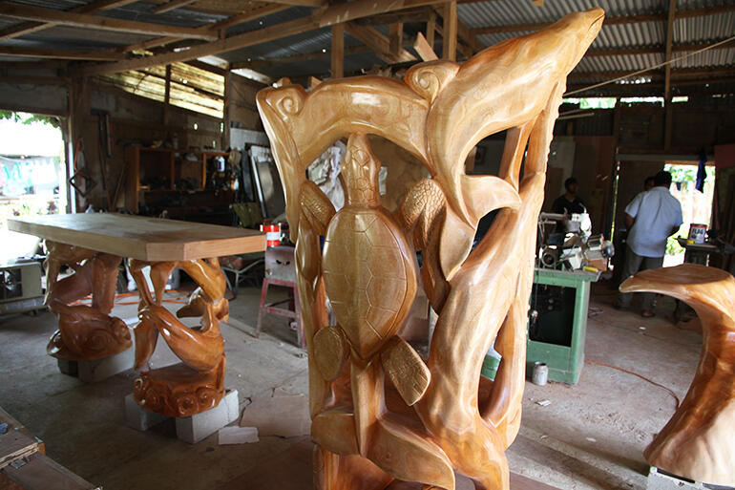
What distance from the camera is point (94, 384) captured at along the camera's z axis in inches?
126

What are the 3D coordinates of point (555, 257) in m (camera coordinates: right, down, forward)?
(1.32, 0.09, 3.27)

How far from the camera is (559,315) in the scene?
11.2ft

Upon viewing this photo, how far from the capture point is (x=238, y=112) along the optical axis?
7.59 meters

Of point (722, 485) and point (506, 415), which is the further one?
point (722, 485)

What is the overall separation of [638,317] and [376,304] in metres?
5.01

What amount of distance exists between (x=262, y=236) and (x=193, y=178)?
616 centimetres

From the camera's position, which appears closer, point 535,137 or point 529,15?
point 535,137

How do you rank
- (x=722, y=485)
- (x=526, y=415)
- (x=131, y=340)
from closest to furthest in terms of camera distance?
(x=722, y=485) → (x=526, y=415) → (x=131, y=340)

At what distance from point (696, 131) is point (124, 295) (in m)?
7.60

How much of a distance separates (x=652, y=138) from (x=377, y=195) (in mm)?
6862

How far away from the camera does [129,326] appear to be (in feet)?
14.4

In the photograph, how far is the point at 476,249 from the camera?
108 cm

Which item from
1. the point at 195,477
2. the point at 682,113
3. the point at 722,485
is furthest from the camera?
the point at 682,113

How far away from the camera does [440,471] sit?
1022mm

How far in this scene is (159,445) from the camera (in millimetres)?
2473

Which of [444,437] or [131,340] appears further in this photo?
[131,340]

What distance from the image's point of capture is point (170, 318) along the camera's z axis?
254 centimetres

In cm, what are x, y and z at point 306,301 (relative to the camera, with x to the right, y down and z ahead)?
(-16, 15, 121)

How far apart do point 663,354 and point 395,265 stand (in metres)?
3.94

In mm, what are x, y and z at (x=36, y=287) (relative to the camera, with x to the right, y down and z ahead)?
(-3327, 422, 4664)

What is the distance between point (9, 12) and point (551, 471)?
465 cm

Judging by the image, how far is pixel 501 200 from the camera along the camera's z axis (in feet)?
3.41
